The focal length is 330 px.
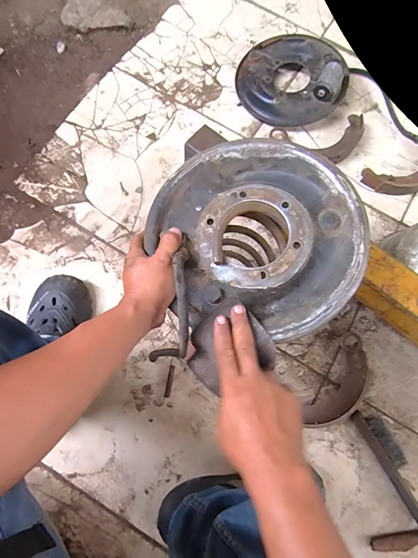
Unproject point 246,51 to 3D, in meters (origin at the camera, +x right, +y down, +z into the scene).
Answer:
(0.097, -0.593, 0.869)

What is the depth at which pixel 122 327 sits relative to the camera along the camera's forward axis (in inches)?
13.26

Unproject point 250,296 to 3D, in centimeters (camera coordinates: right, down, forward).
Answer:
(5.0, 2.1, 40.3)

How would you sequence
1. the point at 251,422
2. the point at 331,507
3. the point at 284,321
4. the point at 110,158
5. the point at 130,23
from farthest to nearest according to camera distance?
the point at 130,23 > the point at 110,158 > the point at 331,507 > the point at 284,321 > the point at 251,422

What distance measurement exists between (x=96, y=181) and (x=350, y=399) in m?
0.703

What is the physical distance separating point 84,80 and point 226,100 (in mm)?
357

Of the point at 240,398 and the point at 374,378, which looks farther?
the point at 374,378

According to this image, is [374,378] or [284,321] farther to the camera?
[374,378]

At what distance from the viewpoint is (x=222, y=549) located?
1.376 feet

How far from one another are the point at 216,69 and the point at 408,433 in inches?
36.96

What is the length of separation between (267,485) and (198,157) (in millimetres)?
382

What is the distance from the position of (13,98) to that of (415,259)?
0.965m

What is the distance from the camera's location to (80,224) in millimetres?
732

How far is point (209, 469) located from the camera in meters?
0.607

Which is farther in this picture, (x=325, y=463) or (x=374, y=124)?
(x=374, y=124)

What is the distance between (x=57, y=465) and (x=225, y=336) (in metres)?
0.457

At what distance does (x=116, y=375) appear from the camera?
0.643 meters

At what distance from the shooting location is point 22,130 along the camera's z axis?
2.542ft

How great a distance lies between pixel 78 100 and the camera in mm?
808

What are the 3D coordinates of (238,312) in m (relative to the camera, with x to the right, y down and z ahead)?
(0.033, 0.038, 0.373)

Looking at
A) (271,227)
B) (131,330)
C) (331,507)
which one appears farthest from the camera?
(331,507)

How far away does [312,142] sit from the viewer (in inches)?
31.79

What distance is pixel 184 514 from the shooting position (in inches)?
19.38
